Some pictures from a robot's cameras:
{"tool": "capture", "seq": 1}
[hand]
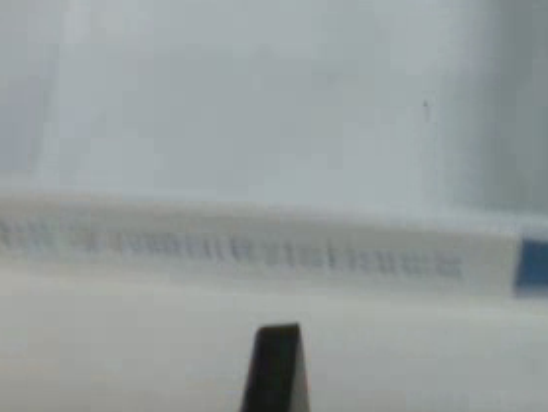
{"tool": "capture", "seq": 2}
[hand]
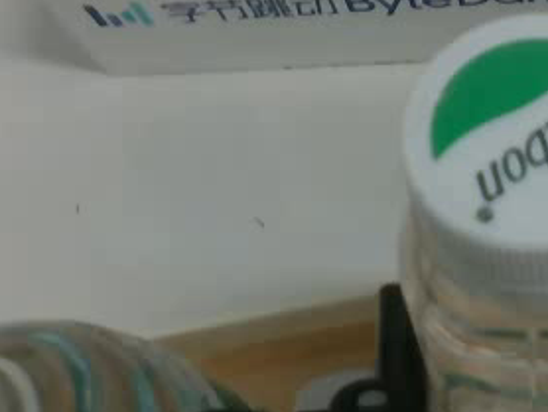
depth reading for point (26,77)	16.0 inches
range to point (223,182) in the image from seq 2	14.9 inches
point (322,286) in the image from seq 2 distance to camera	14.2 inches
